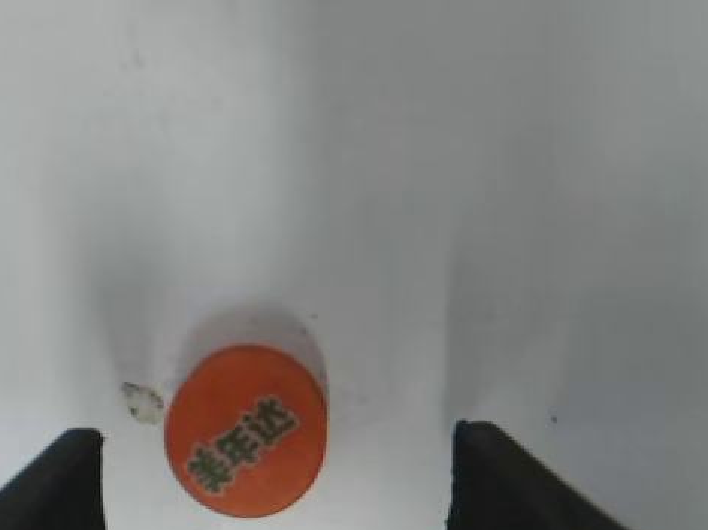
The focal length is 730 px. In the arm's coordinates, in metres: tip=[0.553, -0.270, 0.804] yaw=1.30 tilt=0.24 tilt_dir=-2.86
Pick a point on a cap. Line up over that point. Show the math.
Cap: pixel (248, 430)
Spot straight below the gripper: (282, 470)
Gap right in the image ~ -0.006 m
Gap up in the image ~ 0.008 m
Image right, in the arm's axes = (cos(yaw), sin(yaw)) = (cos(1.30), sin(1.30)) = (0.267, 0.964)
Image up, in the arm's axes = (-sin(yaw), cos(yaw)) = (-0.964, 0.267)
Move = gap right * image right + gap up * image up = -0.006 * (0.267, 0.964) + 0.008 * (-0.964, 0.267) = (-0.009, -0.004) m
Target = tip + move = (0.553, -0.270) + (-0.009, -0.004) = (0.544, -0.274) m
Length of the move = sqrt((-0.009)**2 + (-0.004)**2) = 0.010 m
Lined up already (within 0.02 m)? 0.010 < 0.02, so yes
